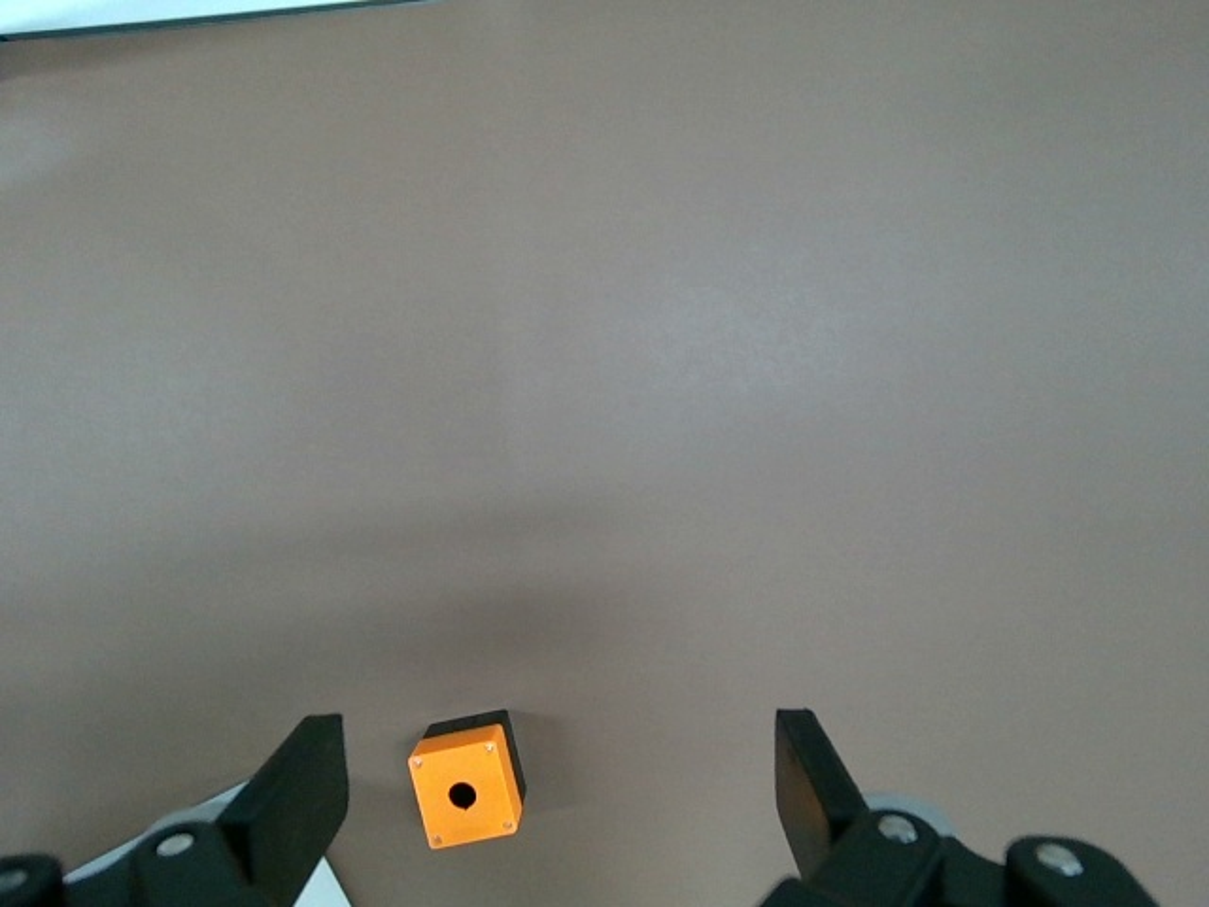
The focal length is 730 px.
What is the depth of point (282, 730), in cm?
64.7
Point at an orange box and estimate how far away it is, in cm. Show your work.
Location: (467, 779)
Edges: (455, 721), (480, 839)
Size in the image = √((480 − 455)² + (839 − 721)²) = 121 px
Real size ≈ 9.5 cm
Distance from the camera = focal length × real size ÷ size in the image = 730 × 9.5 ÷ 121 = 57.3 cm
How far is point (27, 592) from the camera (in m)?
0.64
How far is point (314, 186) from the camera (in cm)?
61.0
